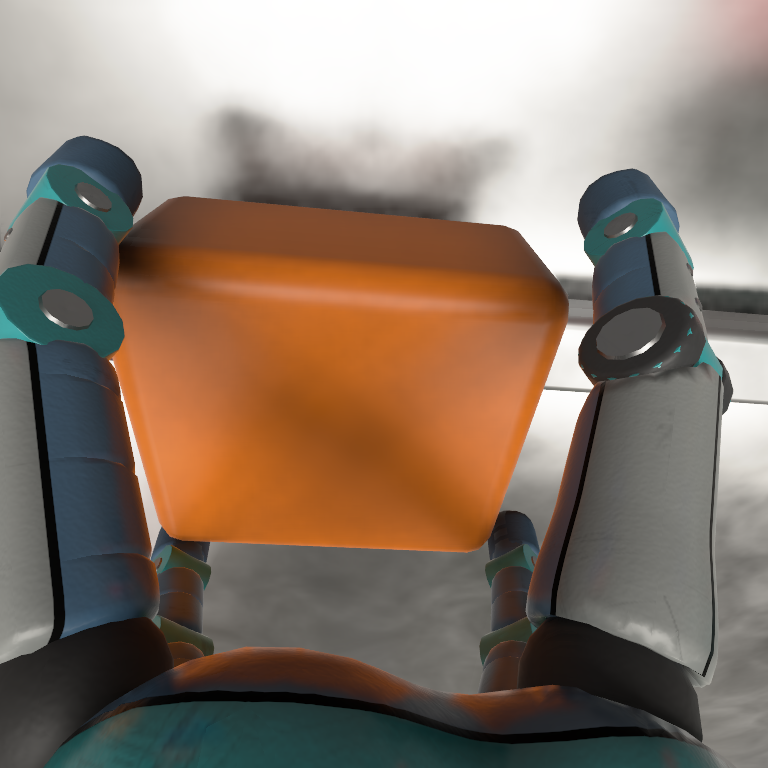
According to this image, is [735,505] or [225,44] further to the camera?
[735,505]

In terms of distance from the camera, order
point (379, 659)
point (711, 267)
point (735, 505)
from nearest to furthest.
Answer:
point (711, 267) → point (735, 505) → point (379, 659)

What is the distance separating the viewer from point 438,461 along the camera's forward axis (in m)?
0.118

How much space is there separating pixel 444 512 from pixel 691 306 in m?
0.084

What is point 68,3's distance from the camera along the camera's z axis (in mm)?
119

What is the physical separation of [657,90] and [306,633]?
1.066 ft

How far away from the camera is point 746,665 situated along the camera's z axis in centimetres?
34.2

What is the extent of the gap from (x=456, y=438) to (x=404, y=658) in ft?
0.910

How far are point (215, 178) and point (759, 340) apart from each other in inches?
7.30

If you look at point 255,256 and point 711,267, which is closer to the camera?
point 255,256

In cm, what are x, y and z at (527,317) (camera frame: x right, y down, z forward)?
(2.9, -1.4, 9.5)

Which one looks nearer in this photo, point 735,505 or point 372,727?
point 372,727

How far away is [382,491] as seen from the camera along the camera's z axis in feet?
0.406

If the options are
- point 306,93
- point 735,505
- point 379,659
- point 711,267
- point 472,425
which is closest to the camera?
point 472,425

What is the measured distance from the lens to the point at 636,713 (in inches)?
1.44

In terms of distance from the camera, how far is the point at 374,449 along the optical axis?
0.377 ft

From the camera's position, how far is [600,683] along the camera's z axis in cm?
4.0

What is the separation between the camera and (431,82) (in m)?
0.130

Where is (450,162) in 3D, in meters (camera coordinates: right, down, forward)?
(0.020, -0.067, 0.142)

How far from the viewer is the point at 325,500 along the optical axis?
0.412ft

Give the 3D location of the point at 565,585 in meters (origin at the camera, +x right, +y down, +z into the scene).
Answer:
(0.018, 0.020, 0.046)

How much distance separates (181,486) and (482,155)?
0.418 ft

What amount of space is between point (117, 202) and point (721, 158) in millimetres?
166
